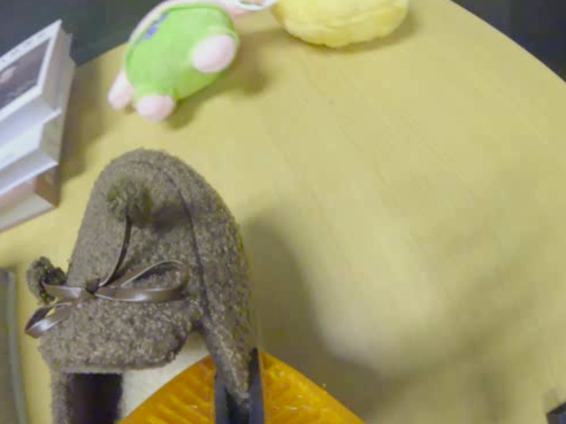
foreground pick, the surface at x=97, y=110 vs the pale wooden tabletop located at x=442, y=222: the pale wooden tabletop located at x=442, y=222
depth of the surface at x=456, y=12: 43.2 centimeters
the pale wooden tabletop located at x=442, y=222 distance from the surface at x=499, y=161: 10.1 centimeters
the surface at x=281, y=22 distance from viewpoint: 40.9 centimeters
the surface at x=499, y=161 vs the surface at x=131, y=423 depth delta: 23.5 centimeters
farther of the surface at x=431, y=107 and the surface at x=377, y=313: the surface at x=431, y=107
